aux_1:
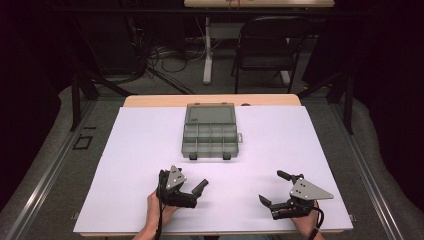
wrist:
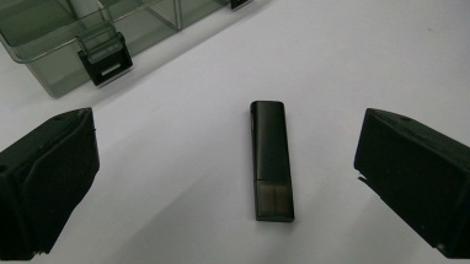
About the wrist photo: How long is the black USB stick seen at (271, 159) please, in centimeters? 6.0 centimeters
